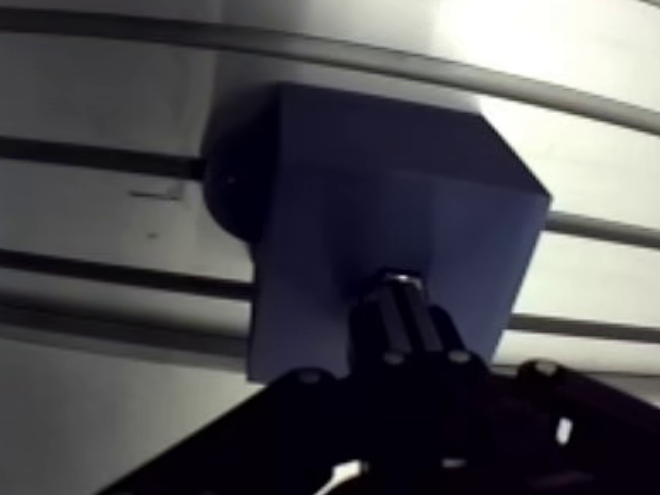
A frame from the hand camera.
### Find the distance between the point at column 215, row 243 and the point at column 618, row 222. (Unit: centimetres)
17.0 centimetres

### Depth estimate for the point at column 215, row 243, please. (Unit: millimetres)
249 millimetres

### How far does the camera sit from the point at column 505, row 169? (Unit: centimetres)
18.2 centimetres

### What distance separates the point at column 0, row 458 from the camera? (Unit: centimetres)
29.0 centimetres

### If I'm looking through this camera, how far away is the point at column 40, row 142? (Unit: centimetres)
22.9 centimetres

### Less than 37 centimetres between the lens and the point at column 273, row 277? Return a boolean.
true

